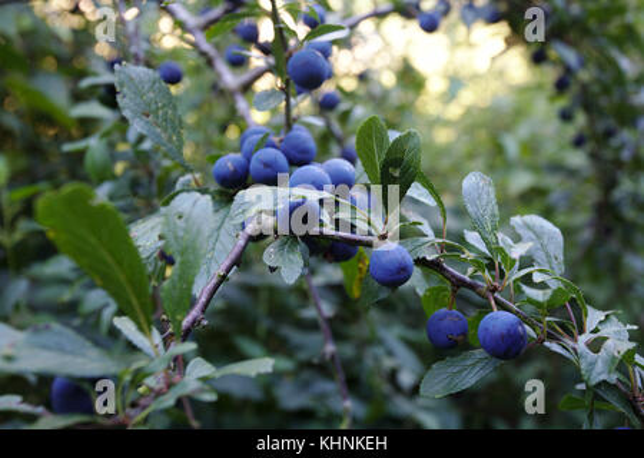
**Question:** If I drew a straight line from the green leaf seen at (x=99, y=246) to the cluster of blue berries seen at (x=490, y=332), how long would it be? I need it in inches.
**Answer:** 3.9 inches

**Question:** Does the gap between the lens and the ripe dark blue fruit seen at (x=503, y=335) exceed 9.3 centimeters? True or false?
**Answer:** true

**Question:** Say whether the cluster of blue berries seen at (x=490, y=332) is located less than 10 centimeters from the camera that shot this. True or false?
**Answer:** false

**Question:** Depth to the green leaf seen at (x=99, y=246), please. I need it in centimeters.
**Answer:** 14.1 centimeters

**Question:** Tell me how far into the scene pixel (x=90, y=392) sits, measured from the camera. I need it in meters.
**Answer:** 0.162 meters

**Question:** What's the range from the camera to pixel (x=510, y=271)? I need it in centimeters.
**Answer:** 18.5 centimeters

